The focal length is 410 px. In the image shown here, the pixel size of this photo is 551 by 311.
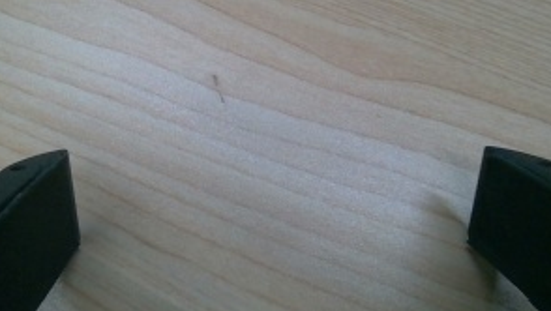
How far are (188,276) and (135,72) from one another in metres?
0.057

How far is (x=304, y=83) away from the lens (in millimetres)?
113

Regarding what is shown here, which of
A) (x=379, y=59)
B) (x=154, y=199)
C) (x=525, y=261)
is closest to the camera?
(x=525, y=261)

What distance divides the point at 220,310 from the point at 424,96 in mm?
77

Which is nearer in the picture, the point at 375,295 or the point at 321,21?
the point at 375,295

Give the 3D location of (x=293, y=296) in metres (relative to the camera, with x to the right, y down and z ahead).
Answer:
(0.004, 0.031, 0.091)

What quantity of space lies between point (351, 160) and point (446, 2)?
6.4 centimetres

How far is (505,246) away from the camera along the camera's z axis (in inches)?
3.14

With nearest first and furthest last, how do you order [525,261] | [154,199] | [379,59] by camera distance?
[525,261], [154,199], [379,59]

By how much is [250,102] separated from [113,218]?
46 mm

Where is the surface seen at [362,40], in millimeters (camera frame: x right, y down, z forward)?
(25, -34, 121)

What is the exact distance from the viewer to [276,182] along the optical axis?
0.101 meters

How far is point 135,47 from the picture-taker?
0.371 feet

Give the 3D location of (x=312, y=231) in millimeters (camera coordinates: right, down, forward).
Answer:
(8, 18, 97)

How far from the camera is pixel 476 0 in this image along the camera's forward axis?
0.131 meters

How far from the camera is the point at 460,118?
0.371ft

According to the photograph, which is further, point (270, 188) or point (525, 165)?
point (270, 188)

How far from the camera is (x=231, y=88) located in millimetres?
111

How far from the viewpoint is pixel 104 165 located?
0.323 feet

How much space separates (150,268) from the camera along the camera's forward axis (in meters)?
0.091

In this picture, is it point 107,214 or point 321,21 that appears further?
point 321,21

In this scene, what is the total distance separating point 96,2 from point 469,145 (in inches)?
4.50

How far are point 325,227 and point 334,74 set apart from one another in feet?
0.143
